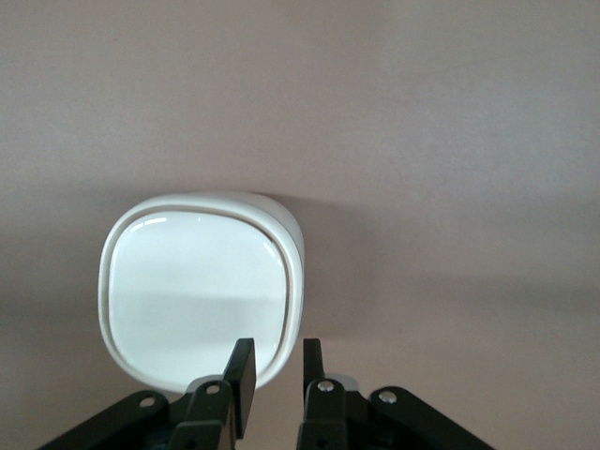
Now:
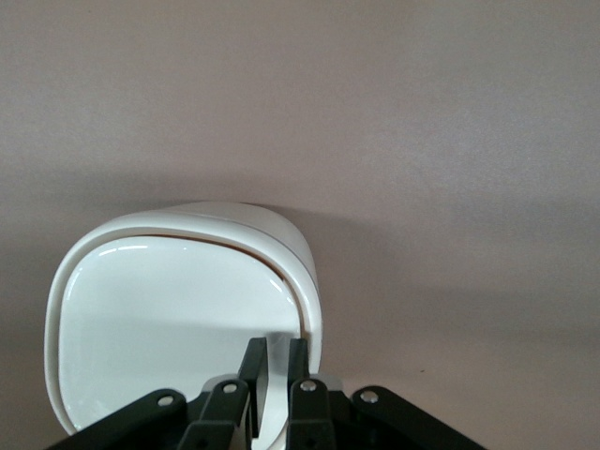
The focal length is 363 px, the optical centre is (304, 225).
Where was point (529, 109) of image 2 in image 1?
[480, 106]
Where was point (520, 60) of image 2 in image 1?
[471, 66]
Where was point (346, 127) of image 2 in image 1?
[327, 127]
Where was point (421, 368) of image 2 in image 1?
[398, 329]
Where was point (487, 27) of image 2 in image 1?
[442, 39]
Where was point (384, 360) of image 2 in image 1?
[367, 322]
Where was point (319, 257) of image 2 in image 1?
[309, 236]
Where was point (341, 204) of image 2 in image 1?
[326, 191]
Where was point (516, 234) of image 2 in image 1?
[474, 212]
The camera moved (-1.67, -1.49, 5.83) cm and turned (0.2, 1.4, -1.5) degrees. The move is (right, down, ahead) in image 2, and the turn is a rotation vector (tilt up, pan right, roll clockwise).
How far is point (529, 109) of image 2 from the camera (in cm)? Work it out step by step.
Same point in image 1: (480, 106)
Lens distortion: small
Without the rotation = (480, 106) rotated by (-0.2, -1.4, 1.5) degrees = (472, 113)
Parallax in x = 472 - 529 = -57 px
Pixels from centre = 472 - 304 = 168 px
Depth = (focal length * move right - pixels from centre * move ahead) / parallax = (363 * (-1.67) - 168 * 5.83) / (-57) = (-606.21 - 979.44) / (-57) = -1585.65 / (-57) = 27.8 cm
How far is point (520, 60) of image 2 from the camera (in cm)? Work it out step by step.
Same point in image 1: (471, 66)
Lens distortion: small
Without the rotation = (471, 66) rotated by (-0.2, -1.4, 1.5) degrees = (464, 73)
Parallax in x = 464 - 520 = -56 px
Pixels from centre = 464 - 304 = 160 px
Depth = (focal length * move right - pixels from centre * move ahead) / parallax = (363 * (-1.67) - 160 * 5.83) / (-56) = (-606.21 - 932.8) / (-56) = -1539.01 / (-56) = 27.5 cm
